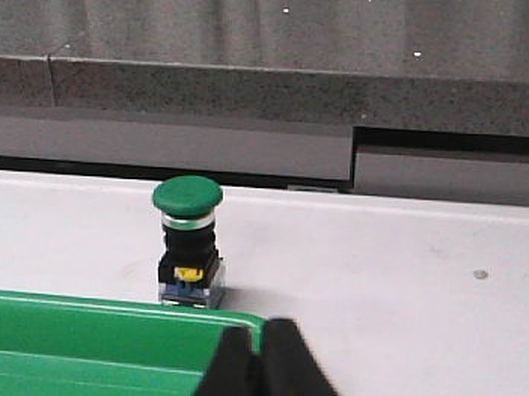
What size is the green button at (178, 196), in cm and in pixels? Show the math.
True size ≈ 3.7 cm
Edges: (152, 196), (222, 196)
Size in pixels = 222 - 152 = 70 px
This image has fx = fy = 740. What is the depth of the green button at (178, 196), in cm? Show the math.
Distance from the camera = focal length × true size / size in pixels = 740 × 3.7 / 70 = 39.1 cm
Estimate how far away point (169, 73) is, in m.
0.53
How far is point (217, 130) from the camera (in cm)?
55.9
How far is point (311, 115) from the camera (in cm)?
52.4
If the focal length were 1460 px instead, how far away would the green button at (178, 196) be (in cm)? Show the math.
Distance from the camera = focal length × true size / size in pixels = 1460 × 3.7 / 70 = 77.2 cm
